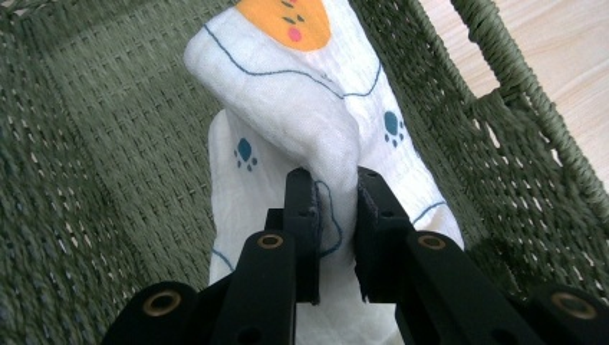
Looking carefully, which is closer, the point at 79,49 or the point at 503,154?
the point at 503,154

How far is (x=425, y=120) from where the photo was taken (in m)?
0.25

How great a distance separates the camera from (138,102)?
0.831 feet

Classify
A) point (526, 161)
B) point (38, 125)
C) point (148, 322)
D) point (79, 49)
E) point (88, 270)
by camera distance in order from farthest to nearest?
1. point (79, 49)
2. point (38, 125)
3. point (88, 270)
4. point (526, 161)
5. point (148, 322)

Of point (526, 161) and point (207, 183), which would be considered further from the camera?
point (207, 183)

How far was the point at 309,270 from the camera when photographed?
7.6cm

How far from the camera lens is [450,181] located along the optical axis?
0.802ft

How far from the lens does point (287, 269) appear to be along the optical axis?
6.2cm

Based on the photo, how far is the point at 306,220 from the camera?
2.97 inches

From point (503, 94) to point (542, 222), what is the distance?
7.9cm

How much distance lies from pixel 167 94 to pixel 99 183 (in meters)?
0.09

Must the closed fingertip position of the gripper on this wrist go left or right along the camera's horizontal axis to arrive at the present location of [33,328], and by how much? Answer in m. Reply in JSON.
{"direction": "left", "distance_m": 0.138}

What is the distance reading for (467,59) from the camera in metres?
0.26

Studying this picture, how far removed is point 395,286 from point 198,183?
202 mm

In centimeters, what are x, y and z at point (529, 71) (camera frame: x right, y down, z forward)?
(9.9, -4.5, 13.6)

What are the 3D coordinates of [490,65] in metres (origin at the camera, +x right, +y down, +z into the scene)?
(0.090, -0.052, 0.149)

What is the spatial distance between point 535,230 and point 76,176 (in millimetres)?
310

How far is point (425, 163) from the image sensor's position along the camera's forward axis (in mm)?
247

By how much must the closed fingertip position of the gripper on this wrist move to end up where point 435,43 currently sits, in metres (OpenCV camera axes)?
(0.069, -0.084, 0.071)

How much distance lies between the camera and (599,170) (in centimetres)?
25.1

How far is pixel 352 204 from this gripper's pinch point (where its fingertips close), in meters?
0.03

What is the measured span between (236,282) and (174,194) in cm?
21.0

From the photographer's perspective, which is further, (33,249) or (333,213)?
(33,249)

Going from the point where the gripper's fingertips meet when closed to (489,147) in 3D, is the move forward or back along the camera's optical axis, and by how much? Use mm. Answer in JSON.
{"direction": "forward", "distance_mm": 73}

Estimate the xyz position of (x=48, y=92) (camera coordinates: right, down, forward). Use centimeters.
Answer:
(-20.6, -6.4, 24.8)

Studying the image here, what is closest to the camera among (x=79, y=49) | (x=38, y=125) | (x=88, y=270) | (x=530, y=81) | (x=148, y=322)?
(x=148, y=322)

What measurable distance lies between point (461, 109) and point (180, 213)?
0.707 ft
